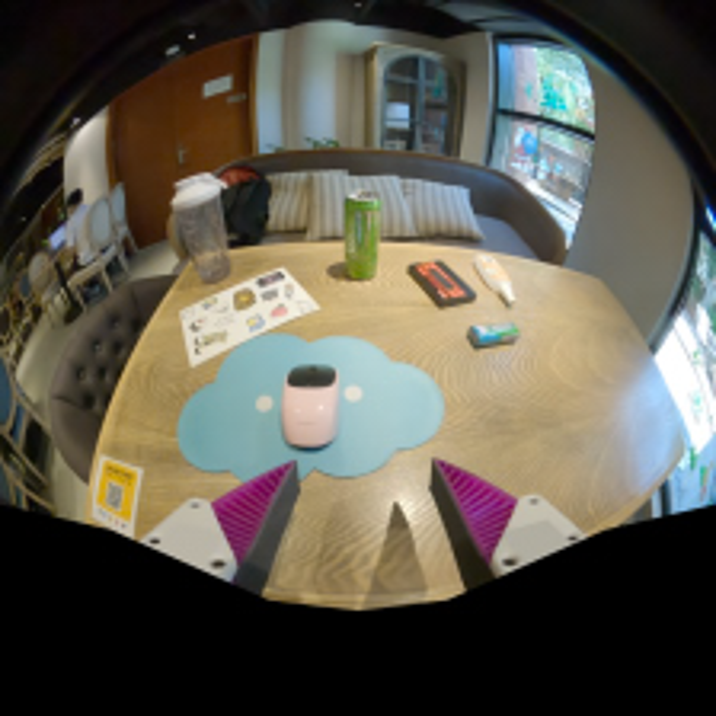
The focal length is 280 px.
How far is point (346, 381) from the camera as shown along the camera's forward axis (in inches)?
13.11

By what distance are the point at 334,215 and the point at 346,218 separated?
0.73 m

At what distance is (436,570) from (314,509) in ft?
0.43

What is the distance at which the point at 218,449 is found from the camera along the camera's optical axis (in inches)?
10.53

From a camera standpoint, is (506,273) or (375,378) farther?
(506,273)

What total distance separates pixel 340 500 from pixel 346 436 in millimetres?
69

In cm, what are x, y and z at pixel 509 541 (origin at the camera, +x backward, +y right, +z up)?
(-6.6, 5.0, -6.1)

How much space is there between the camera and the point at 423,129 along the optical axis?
2027 mm

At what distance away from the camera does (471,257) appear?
56.7 cm

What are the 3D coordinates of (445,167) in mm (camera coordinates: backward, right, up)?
(-1211, 476, 1033)

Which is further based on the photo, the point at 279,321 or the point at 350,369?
the point at 279,321

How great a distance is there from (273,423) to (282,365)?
82 millimetres

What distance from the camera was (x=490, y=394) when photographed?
0.32 meters

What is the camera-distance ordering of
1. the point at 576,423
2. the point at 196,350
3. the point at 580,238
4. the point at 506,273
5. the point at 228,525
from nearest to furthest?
the point at 228,525 → the point at 576,423 → the point at 196,350 → the point at 506,273 → the point at 580,238

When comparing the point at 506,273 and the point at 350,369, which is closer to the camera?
the point at 350,369

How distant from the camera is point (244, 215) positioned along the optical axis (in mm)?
1049

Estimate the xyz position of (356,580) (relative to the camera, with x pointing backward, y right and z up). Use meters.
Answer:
(-0.188, -0.002, -0.198)

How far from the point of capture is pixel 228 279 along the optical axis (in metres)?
0.49

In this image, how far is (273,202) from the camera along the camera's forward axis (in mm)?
1146

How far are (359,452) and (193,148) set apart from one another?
331.6 cm

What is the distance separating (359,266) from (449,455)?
0.33m

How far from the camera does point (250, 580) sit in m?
0.06

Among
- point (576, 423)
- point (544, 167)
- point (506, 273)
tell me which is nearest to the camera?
point (576, 423)
